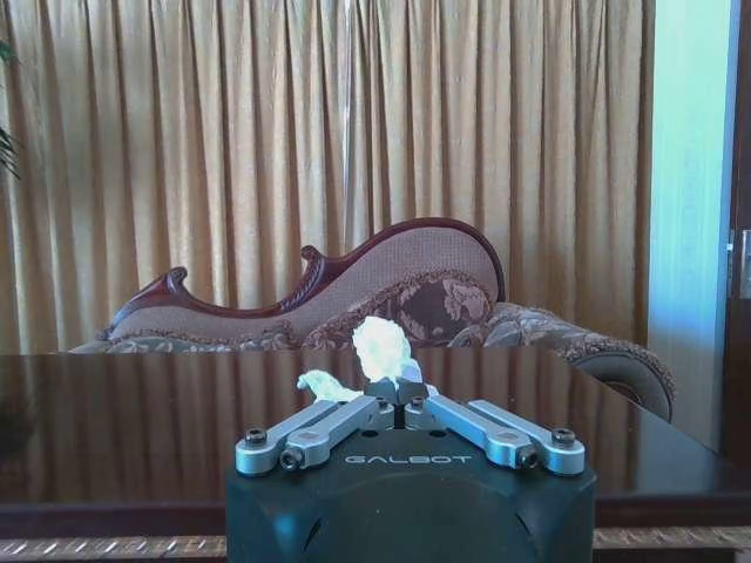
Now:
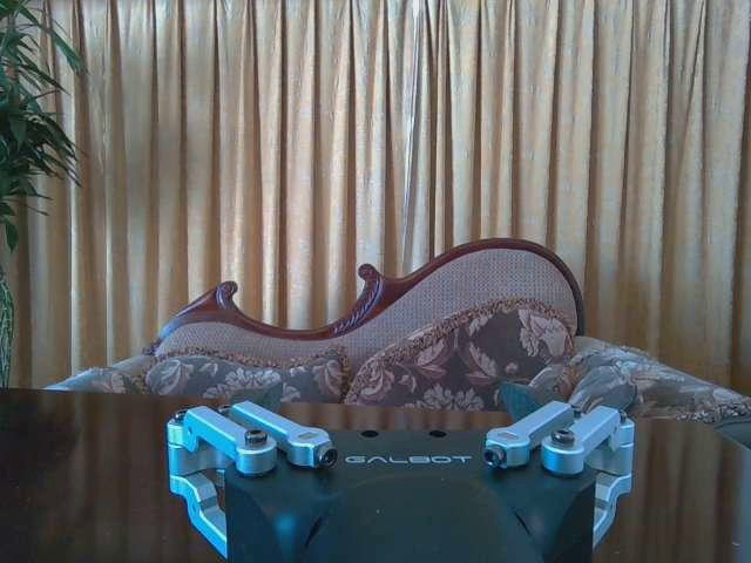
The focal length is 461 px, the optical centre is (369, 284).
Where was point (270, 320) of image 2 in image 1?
[221, 302]
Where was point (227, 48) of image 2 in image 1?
[164, 39]
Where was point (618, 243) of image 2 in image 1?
[538, 219]
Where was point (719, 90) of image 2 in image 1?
[619, 81]
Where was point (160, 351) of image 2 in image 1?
[114, 335]
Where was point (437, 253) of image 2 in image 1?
[374, 234]
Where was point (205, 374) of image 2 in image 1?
[161, 353]
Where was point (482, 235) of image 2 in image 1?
[417, 215]
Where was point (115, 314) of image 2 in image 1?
[65, 306]
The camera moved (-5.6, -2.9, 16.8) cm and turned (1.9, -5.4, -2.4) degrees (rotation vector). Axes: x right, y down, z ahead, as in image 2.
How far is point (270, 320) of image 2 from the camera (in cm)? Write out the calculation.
Match in image 1: (221, 302)
Lens distortion: small
Corrected for the turn = (221, 302) rotated by (-1.9, 5.4, 2.4) degrees = (267, 312)
Disparity in y = 312 - 320 = -8 px, too small to triangulate
Depth by eye ≈ 234.9 cm
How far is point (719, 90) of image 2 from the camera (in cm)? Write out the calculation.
Match in image 1: (619, 81)
Lens distortion: small
Corrected for the turn = (619, 81) rotated by (-1.9, 5.4, 2.4) degrees = (683, 100)
Disparity in x = 683 - 719 = -36 px
Pixels from centre = 683 - 369 = 314 px
Depth = (focal length × move right - pixels from centre × move ahead) / disparity = (461 × (-5.6) - 314 × 16.8) / (-36) = (-2581.6 - 5275.2) / (-36) = -7856.8 / (-36) = 218.2 cm
